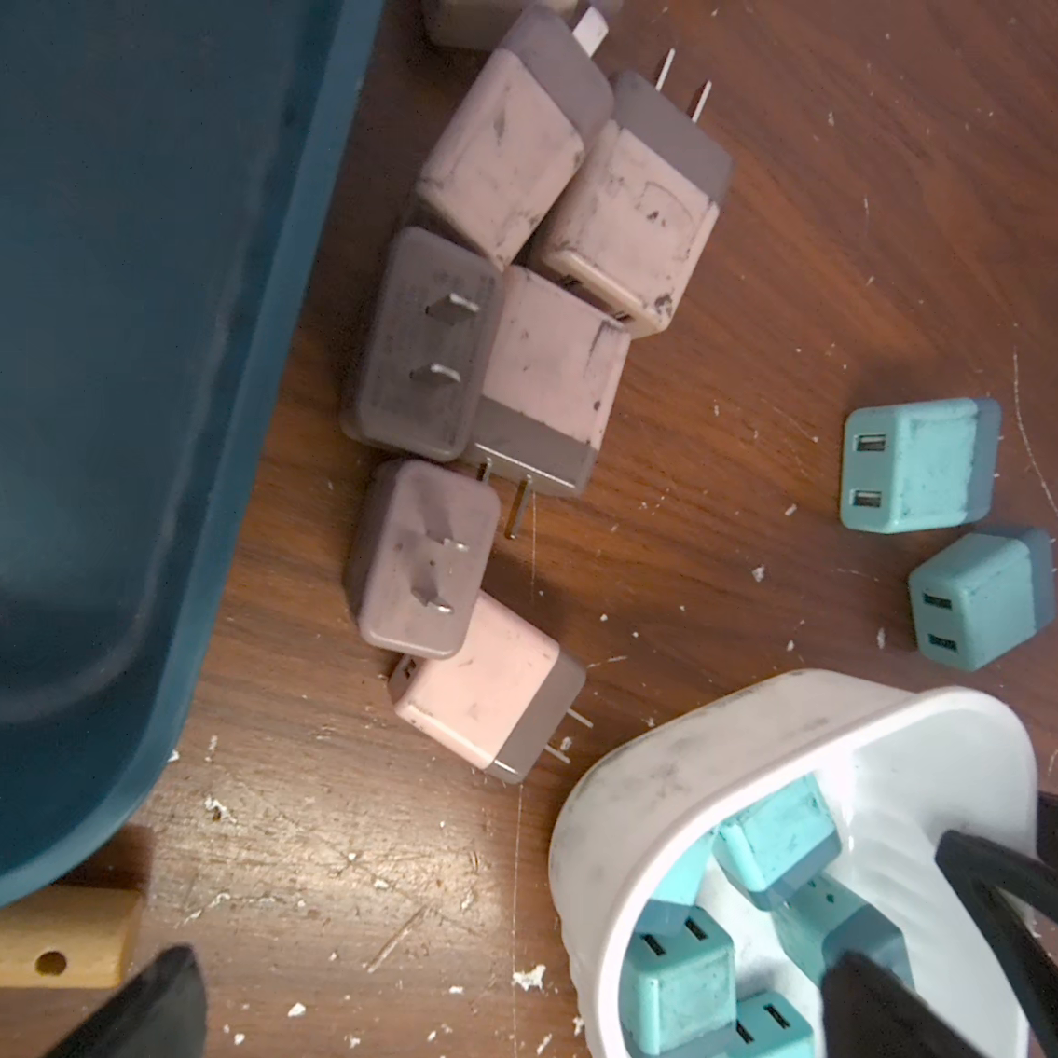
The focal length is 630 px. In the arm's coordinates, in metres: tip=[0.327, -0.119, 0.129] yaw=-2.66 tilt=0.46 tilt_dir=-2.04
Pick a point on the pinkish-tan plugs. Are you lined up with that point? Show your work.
Pinkish-tan plugs: at (549, 368)
Where the gripper would land: (370, 688)
Offset right in the picture ≈ 0.044 m
Offset up in the picture ≈ 0.086 m
Picture right, in the arm's axes = (cos(yaw), sin(yaw)) = (cos(-2.66), sin(-2.66)) = (-0.886, -0.463)
Picture up, in the arm's axes = (-sin(yaw), cos(yaw)) = (0.463, -0.886)
Move = offset right × picture right + offset up × picture up = 0.044 × (-0.886, -0.463) + 0.086 × (0.463, -0.886) = (0.001, -0.097) m
Target = tip + move = (0.327, -0.119) + (0.001, -0.097) = (0.328, -0.216) m
Distance to move = √(0.001² + (-0.097)²) = 0.097 m
Lined up (within 0.02 m)? 0.097 ≥ 0.02, so no
